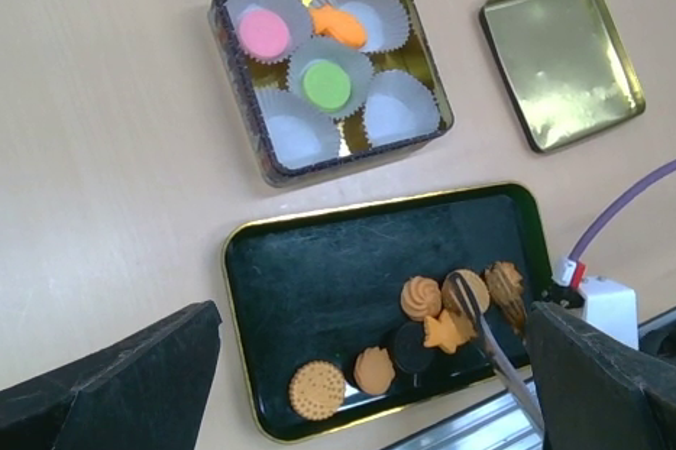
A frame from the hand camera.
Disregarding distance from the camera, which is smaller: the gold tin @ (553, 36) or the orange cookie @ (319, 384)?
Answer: The orange cookie
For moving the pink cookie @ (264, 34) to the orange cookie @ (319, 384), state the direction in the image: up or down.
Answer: Down
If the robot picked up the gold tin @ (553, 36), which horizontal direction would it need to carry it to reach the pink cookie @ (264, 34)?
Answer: Left
